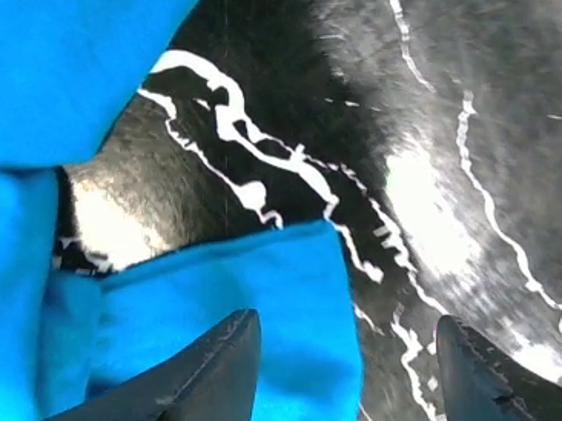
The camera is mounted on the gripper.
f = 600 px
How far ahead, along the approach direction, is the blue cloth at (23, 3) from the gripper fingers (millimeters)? 30 mm
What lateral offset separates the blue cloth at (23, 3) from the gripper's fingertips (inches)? 2.5 in to the left
